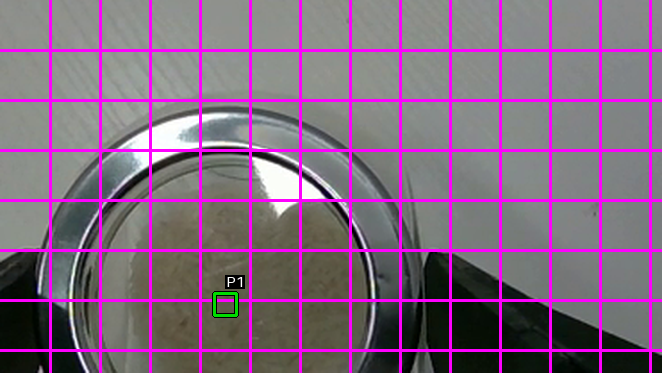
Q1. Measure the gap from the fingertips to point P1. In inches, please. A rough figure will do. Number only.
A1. 3

